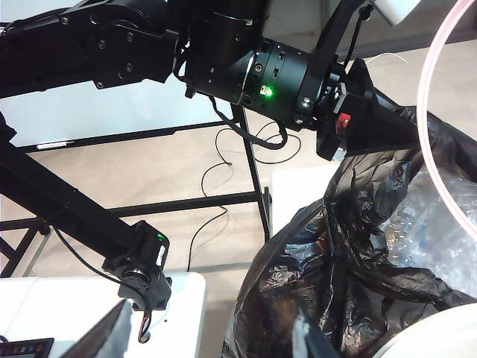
**Question:** does the tool need to go right to center on the black garbage bag seen at (x=325, y=266)
**Answer:** Yep

**Question:** the depth at the black garbage bag seen at (x=325, y=266), in millimeters? A rough figure will do.
**Answer:** 339

